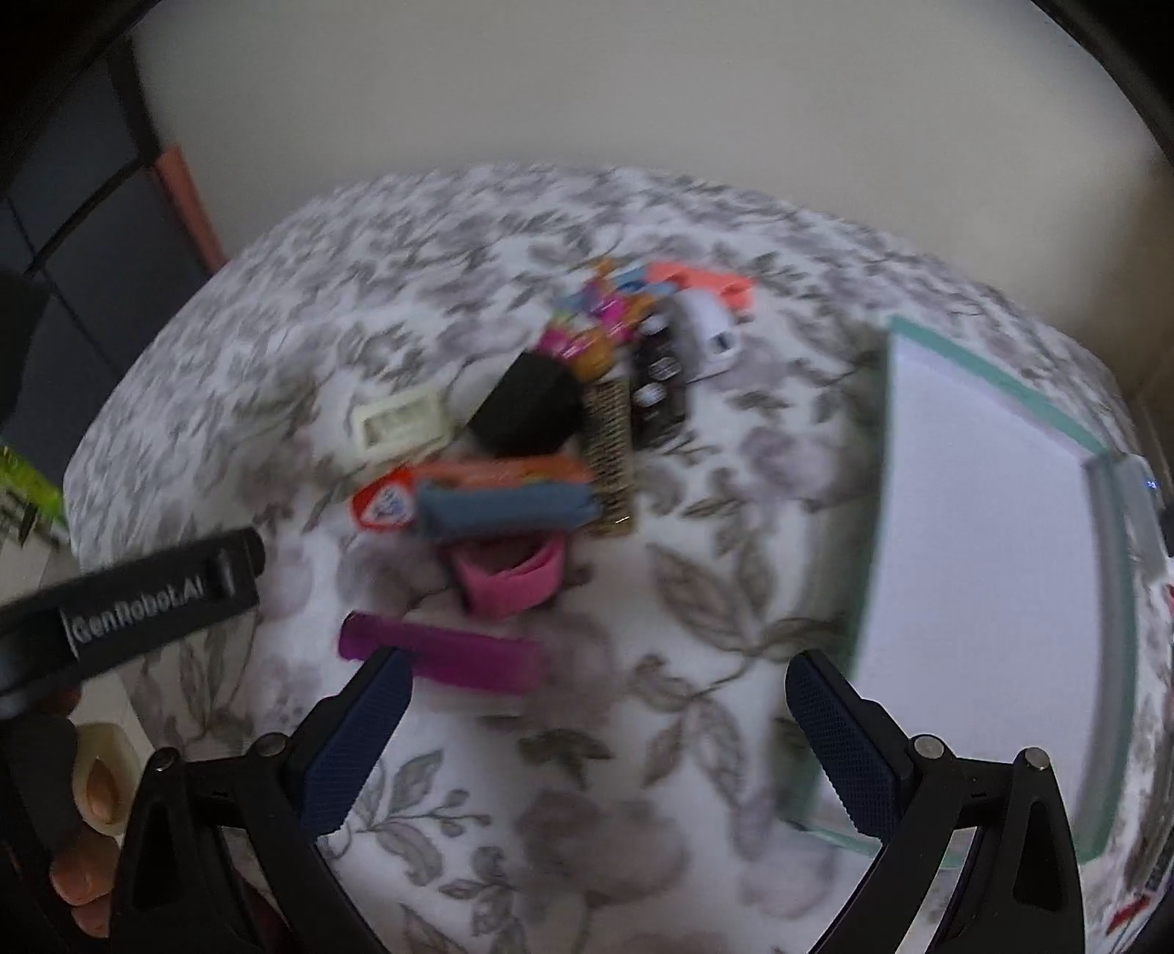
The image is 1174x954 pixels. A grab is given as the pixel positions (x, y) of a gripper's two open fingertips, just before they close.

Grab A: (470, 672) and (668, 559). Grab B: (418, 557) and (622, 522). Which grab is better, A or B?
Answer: B

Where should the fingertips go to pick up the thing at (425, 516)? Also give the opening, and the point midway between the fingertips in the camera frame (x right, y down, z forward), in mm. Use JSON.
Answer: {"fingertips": [[427, 588], [623, 482]], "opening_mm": 90, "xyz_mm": [-27, 7, 177]}

